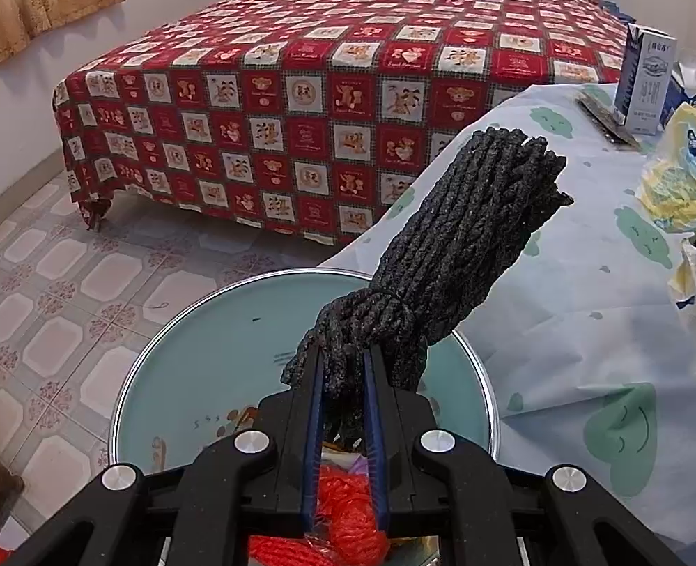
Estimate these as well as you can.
Operator: What is the depth value of point (199, 403)?
Robot: about 31.3 cm
Operator: Please tell me whether point (79, 450) or point (672, 19) is farther from the camera.
Robot: point (672, 19)
Operator: Of point (25, 60) and point (547, 43), which has the smaller depth?
Robot: point (547, 43)
Operator: Calculate the distance from point (547, 43) to point (25, 60).
Robot: about 213.9 cm
